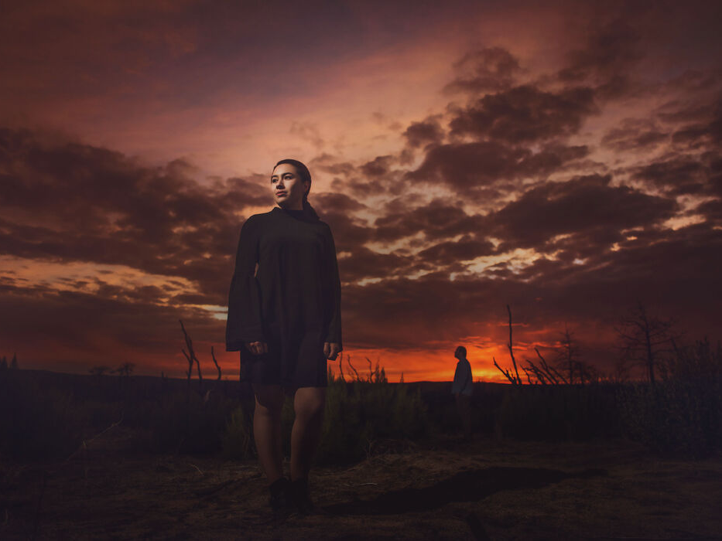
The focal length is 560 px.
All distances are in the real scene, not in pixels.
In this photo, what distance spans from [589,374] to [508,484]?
2433 centimetres

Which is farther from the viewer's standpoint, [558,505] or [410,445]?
[410,445]

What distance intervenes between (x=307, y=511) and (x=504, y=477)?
2.60m

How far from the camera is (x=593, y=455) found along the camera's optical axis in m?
8.55

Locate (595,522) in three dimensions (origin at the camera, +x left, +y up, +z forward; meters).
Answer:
(-1.64, -1.77, 3.91)

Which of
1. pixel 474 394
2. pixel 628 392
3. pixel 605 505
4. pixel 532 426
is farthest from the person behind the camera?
pixel 474 394

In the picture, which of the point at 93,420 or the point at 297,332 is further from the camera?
the point at 93,420

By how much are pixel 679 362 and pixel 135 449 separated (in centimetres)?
915

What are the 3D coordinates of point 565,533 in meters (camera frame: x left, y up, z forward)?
(-1.32, -1.70, 3.60)

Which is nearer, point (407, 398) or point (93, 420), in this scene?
point (407, 398)

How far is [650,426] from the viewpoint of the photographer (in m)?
8.35

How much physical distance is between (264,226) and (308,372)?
1162 millimetres

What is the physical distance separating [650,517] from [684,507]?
0.55m

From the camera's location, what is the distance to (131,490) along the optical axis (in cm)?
565

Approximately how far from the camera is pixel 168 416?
10070mm

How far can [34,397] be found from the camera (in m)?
8.25

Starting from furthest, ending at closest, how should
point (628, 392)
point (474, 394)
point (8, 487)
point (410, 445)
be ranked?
point (474, 394) → point (628, 392) → point (410, 445) → point (8, 487)

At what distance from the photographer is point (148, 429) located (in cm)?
1178

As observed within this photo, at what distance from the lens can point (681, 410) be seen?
8069 millimetres

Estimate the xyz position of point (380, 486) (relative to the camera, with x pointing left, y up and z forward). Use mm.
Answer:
(-188, -2119, 5450)

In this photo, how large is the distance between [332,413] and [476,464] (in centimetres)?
202

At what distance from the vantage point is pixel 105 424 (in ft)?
41.3

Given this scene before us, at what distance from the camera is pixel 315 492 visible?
5208mm
